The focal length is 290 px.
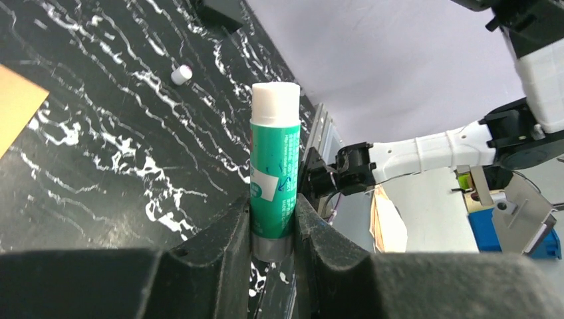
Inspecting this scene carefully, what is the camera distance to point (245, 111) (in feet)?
1.710

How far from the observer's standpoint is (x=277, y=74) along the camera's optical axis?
670 millimetres

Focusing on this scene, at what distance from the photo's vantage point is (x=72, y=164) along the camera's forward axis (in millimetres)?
268

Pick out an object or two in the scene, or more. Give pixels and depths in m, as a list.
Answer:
- green glue stick [272, 165]: 0.109 m

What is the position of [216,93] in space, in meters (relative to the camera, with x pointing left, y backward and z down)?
(0.099, -0.470, -0.113)

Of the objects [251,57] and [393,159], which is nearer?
[393,159]

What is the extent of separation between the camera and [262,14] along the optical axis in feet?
2.237

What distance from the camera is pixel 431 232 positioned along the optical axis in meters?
2.519

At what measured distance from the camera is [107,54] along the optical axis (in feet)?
1.087

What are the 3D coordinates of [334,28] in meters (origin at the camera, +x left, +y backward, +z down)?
(-0.136, -0.678, -0.318)

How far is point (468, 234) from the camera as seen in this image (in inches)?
93.76

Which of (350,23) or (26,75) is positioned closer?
(26,75)

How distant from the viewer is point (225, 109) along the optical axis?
47.7 centimetres

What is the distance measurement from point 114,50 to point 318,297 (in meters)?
0.379

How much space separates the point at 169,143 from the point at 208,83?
0.475 feet

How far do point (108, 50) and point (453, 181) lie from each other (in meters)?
3.145

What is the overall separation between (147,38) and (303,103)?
16.97 inches

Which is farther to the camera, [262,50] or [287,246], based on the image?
[262,50]
